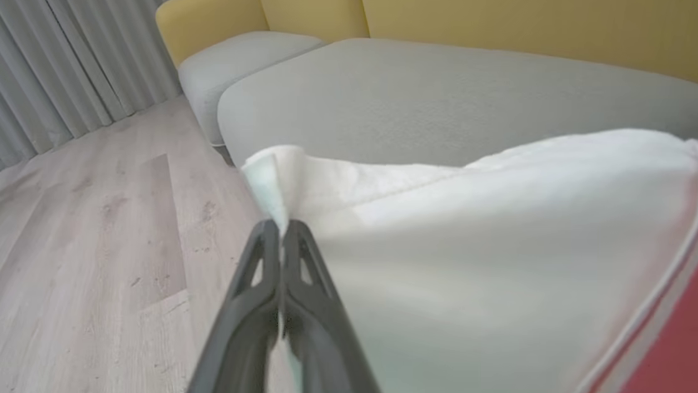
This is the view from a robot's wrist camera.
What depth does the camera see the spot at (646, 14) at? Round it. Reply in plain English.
Around 66 centimeters.
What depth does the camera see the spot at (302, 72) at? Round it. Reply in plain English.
Around 109 centimeters.
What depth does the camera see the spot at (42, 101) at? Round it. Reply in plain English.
Around 268 centimeters.
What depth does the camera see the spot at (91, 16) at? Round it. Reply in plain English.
Around 266 centimeters.
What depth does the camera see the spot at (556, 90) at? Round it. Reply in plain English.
Around 63 centimeters.
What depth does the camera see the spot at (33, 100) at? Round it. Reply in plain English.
Around 265 centimeters.
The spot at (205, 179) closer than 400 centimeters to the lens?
yes
